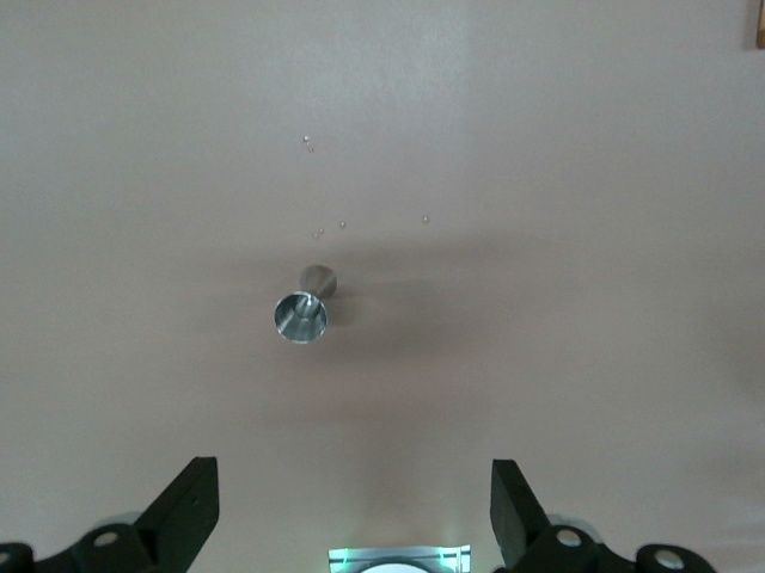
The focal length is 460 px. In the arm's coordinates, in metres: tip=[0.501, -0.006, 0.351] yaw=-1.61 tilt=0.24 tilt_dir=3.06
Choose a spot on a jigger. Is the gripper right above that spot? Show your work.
Jigger: pixel (305, 308)
Spot straight below the gripper: (380, 241)
Offset right in the picture ≈ -0.066 m
Offset up in the picture ≈ -0.036 m
Picture right, in the arm's axes = (cos(yaw), sin(yaw)) = (cos(-1.61), sin(-1.61)) = (-0.039, -0.999)
Picture up, in the arm's axes = (-sin(yaw), cos(yaw)) = (0.999, -0.039)
Move = offset right × picture right + offset up × picture up = -0.066 × (-0.039, -0.999) + (-0.036) × (0.999, -0.039) = (-0.033, 0.067) m
Target = tip + move = (0.501, -0.006) + (-0.033, 0.067) = (0.468, 0.061) m
Length of the move = √((-0.033)² + 0.067²) = 0.075 m
Lined up (within 0.02 m)? 0.075 ≥ 0.02, so no
